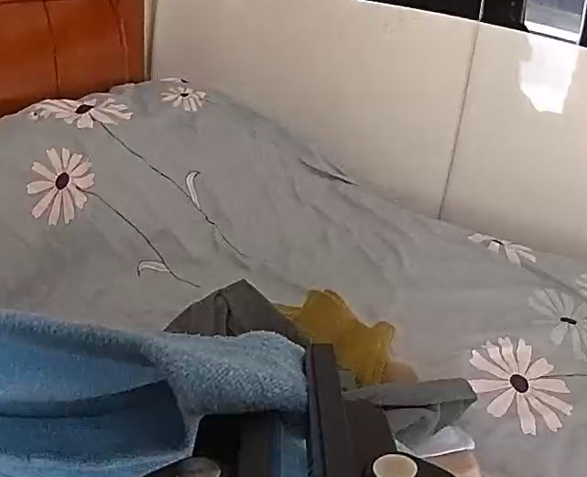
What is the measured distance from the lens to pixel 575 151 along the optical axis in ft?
4.665

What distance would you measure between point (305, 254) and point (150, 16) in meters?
1.046

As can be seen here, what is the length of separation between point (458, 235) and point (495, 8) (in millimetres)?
640

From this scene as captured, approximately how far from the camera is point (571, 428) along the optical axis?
30.27 inches

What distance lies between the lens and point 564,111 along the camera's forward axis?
140.1 centimetres

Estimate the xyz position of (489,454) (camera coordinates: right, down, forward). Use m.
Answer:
(0.275, 0.306, 0.723)

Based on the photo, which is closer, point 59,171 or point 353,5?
point 59,171

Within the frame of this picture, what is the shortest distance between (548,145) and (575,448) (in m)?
0.965

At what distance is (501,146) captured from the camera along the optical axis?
1.513 metres

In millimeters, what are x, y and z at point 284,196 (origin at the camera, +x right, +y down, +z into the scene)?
(-20, -91, 1222)

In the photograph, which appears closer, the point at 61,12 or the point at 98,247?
the point at 98,247

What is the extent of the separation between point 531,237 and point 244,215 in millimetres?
899

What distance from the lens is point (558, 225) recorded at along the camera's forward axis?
4.945 ft

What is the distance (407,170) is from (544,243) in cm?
46.5

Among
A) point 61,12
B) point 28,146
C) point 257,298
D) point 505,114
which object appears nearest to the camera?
point 257,298

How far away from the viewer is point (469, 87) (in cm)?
149.3

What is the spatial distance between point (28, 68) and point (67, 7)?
0.673 ft

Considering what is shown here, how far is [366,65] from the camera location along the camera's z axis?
5.207 feet

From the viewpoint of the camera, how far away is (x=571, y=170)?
1.444 metres

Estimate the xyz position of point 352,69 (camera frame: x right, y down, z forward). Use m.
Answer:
(0.173, -0.496, 1.606)

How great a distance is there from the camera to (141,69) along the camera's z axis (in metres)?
1.518

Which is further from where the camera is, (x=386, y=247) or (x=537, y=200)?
(x=537, y=200)

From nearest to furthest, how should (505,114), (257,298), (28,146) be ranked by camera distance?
(257,298) → (28,146) → (505,114)
